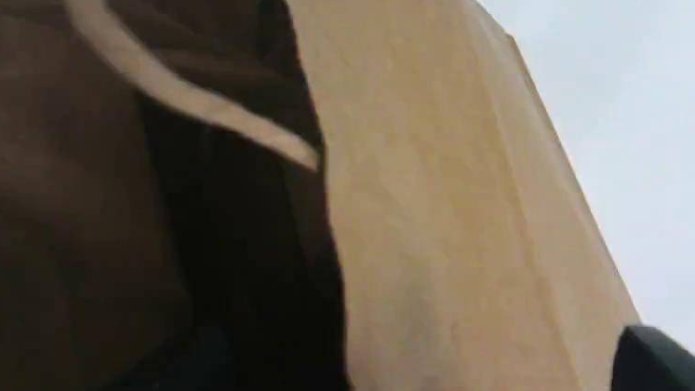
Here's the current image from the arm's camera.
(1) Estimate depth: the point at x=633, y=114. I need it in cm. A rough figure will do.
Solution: ~37 cm
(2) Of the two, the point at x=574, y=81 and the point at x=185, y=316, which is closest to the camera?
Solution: the point at x=185, y=316
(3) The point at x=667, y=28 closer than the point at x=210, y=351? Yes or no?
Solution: no
